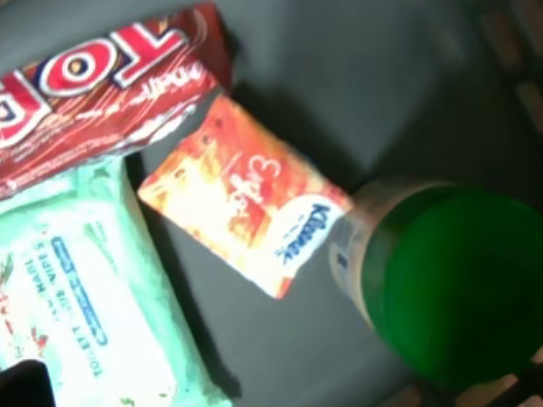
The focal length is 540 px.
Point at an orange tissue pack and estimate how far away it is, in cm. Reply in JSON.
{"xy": [241, 196], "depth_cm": 21.4}
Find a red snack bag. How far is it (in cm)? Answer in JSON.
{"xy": [4, 122], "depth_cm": 20.1}
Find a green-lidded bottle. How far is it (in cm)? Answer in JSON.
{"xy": [463, 278], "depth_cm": 17.3}
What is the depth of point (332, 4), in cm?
23.4
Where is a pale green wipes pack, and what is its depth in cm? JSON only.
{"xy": [86, 317], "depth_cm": 22.0}
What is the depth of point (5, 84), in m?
0.204
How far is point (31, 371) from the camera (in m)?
0.097
